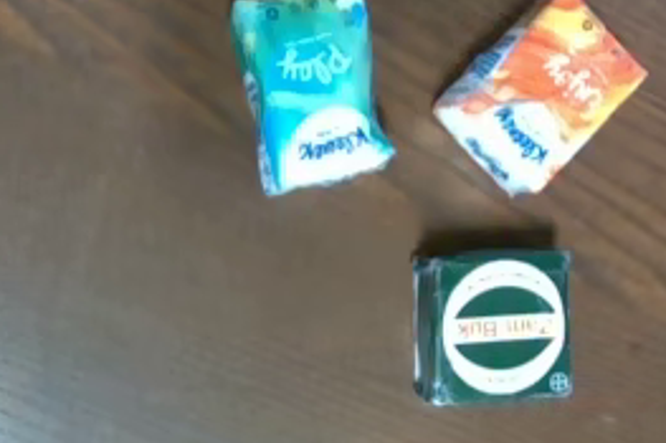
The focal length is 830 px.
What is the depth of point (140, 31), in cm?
33.3
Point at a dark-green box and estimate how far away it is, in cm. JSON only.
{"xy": [495, 325], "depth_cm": 34.2}
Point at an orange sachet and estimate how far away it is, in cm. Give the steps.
Position in the image: (540, 84)
Edge pixels: (472, 158), (603, 28)
Apparent span = sqrt((603 - 472)^2 + (158 - 28)^2) = 185 px
Real span: about 7.4 cm
Distance from the camera = focal length * real span / apparent span = 830 * 7.4 / 185 = 33.2 cm
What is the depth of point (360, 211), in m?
0.355
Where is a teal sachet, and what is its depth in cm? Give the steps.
Position in the image: (310, 84)
Edge pixels: (246, 97), (370, 74)
Apparent span = sqrt((370 - 246)^2 + (97 - 74)^2) = 126 px
Real span: about 4.9 cm
Distance from the camera = focal length * real span / apparent span = 830 * 4.9 / 126 = 32.3 cm
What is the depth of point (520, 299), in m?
0.343
